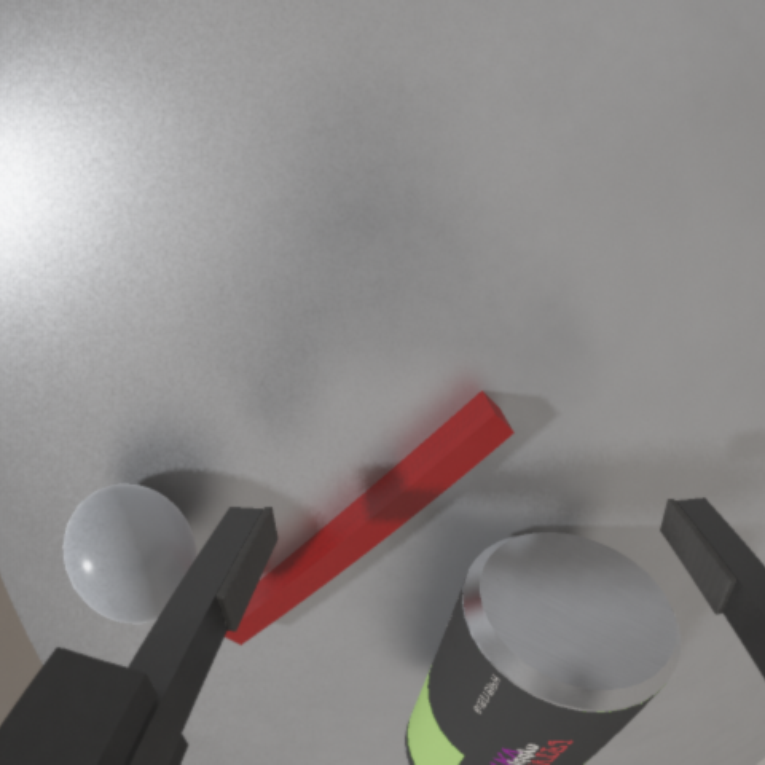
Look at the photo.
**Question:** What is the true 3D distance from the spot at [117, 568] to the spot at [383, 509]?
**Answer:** 76 mm

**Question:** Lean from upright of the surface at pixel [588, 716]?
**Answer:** 77°

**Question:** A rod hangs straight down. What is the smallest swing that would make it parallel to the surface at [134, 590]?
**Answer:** 60°

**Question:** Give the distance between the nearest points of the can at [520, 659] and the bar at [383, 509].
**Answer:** 26 mm

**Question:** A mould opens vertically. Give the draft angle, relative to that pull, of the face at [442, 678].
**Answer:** 1°

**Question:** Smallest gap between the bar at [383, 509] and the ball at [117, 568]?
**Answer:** 26 mm

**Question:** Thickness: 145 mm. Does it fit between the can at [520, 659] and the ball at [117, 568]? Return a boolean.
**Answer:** false

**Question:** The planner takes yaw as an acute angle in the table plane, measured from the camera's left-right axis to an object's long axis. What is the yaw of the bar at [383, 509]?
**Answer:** 45°

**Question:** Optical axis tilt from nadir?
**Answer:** 25°

